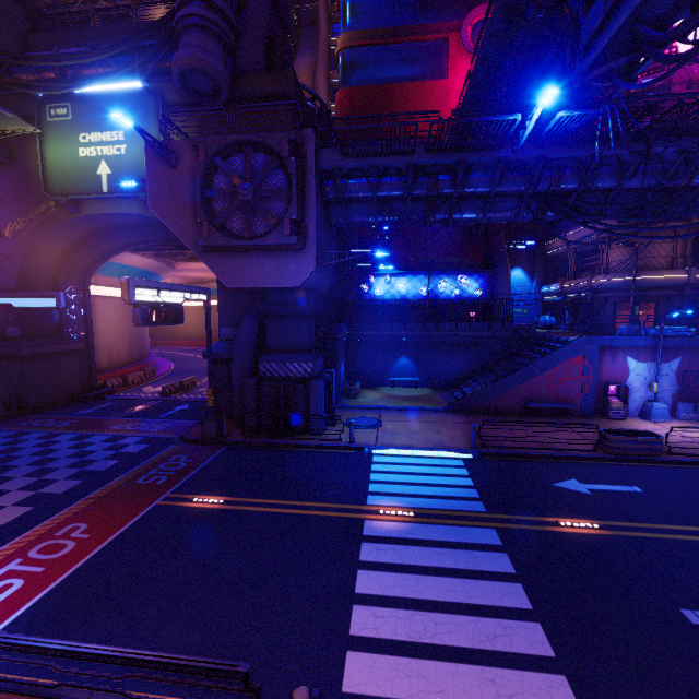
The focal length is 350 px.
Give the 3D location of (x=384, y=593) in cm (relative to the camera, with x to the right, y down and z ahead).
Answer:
(79, 546, 781)

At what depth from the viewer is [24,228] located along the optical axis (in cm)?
2141

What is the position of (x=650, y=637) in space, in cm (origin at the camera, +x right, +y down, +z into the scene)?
(580, 555, 674)

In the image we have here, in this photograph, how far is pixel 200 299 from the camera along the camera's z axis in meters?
16.0

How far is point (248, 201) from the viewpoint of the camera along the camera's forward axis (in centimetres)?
1384

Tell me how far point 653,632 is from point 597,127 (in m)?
14.6

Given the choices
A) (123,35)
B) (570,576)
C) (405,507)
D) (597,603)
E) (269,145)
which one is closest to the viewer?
(597,603)

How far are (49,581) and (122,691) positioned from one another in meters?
4.91

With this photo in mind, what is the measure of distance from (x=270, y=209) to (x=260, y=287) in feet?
11.7

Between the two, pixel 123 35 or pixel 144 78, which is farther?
pixel 123 35

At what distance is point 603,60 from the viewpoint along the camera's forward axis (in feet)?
37.7

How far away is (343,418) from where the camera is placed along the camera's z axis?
66.0 feet

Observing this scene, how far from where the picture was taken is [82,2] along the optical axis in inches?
1564

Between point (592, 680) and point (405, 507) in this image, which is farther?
point (405, 507)

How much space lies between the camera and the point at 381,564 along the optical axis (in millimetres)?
8727

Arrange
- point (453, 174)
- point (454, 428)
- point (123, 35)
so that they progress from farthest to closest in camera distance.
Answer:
1. point (123, 35)
2. point (454, 428)
3. point (453, 174)

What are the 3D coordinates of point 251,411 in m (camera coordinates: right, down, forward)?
(-4.94, 3.12, 17.66)

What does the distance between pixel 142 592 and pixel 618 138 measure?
66.4 ft

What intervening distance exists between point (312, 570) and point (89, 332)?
2726 cm

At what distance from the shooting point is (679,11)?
866 cm

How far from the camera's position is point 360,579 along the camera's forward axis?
8227 millimetres

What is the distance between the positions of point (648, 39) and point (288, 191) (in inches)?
450
